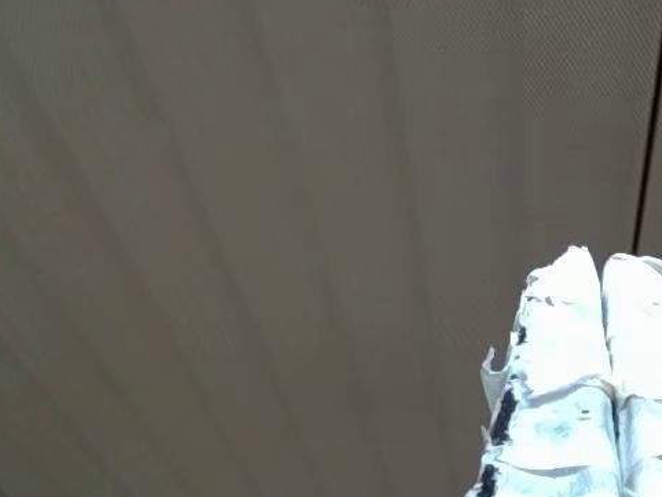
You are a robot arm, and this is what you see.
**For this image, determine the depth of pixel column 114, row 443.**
59.9 centimetres

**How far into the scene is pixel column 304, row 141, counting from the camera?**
36.9 centimetres

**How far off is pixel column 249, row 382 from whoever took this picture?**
52.0 centimetres

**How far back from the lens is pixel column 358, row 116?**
35.4 centimetres

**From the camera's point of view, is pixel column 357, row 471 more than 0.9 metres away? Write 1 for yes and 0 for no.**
0

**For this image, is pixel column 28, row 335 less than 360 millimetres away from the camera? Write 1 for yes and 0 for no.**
0

